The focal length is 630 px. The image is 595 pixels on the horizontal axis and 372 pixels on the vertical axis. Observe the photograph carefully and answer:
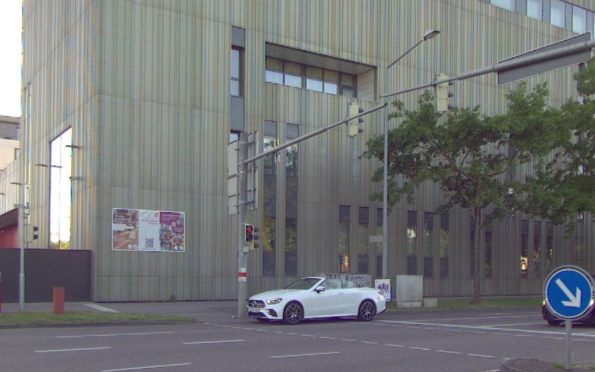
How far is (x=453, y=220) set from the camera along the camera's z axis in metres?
38.5

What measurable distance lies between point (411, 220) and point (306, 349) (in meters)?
26.2

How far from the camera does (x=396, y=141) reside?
27.7 m

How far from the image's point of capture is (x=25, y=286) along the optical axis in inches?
966

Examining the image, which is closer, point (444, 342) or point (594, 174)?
point (444, 342)

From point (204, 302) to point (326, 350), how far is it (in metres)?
14.9

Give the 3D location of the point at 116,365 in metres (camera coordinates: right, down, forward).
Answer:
(-2.65, 2.52, 8.80)

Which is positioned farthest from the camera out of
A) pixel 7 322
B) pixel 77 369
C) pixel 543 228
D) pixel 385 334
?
pixel 543 228

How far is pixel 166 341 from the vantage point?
12245 mm

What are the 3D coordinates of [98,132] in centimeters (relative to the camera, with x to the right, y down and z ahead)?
(-848, -217, 2648)

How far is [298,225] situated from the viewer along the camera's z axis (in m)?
32.0

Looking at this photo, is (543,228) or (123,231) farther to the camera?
(543,228)

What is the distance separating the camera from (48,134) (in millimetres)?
33548

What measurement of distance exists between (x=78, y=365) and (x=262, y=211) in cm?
2230

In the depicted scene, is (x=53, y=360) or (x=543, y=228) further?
(x=543, y=228)

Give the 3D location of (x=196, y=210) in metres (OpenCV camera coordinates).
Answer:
(-4.70, 1.08, 28.82)

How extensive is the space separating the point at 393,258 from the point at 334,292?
16.4m

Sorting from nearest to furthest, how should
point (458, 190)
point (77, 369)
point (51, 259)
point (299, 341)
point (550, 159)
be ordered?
point (77, 369), point (299, 341), point (51, 259), point (458, 190), point (550, 159)

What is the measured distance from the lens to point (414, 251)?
36.4 m

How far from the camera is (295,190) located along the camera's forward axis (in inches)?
1261

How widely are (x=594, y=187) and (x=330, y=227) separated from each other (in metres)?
14.2

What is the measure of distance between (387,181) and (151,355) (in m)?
20.9

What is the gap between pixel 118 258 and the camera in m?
26.4
